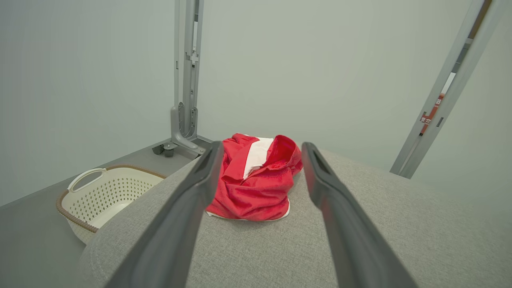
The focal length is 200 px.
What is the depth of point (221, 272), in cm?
22.2
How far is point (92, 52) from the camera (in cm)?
58.0
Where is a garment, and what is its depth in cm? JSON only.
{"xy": [269, 156], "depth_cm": 32.1}
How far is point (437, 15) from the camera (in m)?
0.575
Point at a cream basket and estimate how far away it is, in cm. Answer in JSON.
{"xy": [89, 204], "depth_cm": 59.9}
